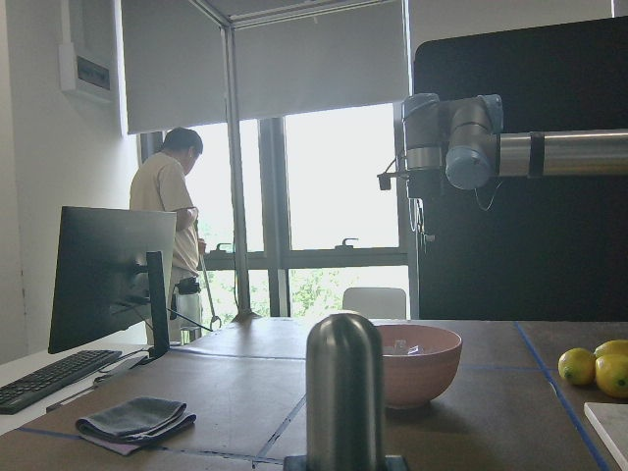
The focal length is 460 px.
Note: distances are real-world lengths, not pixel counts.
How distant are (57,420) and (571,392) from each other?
2.683 ft

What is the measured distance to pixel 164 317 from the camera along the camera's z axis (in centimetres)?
122.4

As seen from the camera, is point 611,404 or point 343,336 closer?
point 343,336

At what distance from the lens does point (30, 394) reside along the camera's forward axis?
108.5cm

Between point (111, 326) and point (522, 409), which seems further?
point (111, 326)

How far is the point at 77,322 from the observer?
1033 millimetres

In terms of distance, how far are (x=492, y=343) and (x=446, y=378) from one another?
42.2 centimetres

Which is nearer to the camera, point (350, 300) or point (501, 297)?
point (501, 297)

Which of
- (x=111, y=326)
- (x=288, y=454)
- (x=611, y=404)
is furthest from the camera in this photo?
(x=111, y=326)

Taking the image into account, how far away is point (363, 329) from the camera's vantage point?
0.14 metres

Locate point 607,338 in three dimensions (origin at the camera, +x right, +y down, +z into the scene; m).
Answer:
(0.663, 0.226, 1.028)

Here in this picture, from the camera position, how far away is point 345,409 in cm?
13.0

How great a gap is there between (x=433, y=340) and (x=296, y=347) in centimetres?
38.6

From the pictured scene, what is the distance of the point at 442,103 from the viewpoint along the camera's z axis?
93.9cm

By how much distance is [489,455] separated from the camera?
550 millimetres

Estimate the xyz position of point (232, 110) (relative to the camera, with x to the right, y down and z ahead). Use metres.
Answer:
(-0.264, -0.409, 1.461)

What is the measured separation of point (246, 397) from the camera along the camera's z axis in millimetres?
779

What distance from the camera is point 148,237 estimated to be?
4.321 ft

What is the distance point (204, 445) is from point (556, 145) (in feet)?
2.38

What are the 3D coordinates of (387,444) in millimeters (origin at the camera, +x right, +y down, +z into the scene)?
(94, 268, 594)

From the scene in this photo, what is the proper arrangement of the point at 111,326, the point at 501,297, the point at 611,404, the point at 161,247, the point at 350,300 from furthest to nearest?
the point at 350,300, the point at 501,297, the point at 161,247, the point at 111,326, the point at 611,404

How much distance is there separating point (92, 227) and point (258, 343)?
482 millimetres

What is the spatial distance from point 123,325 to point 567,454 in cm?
105.9
